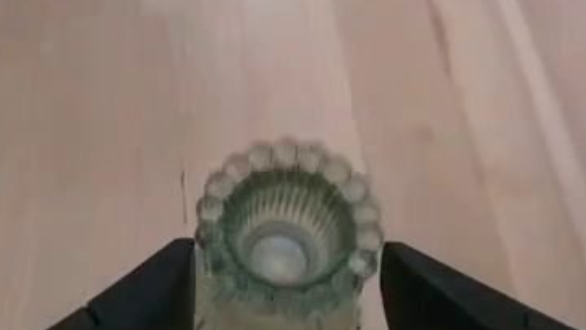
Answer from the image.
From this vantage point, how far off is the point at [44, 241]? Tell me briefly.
Maybe 18.6 cm.

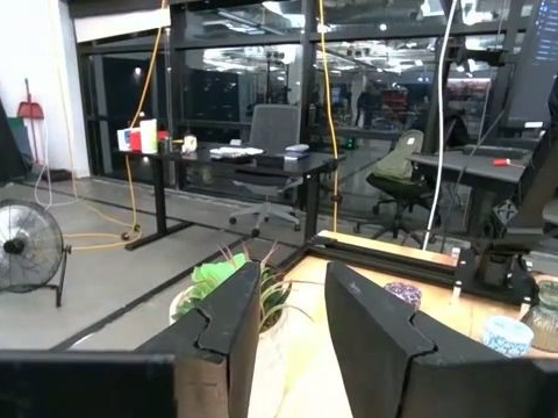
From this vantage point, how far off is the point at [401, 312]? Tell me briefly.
Maybe 7.4 cm.

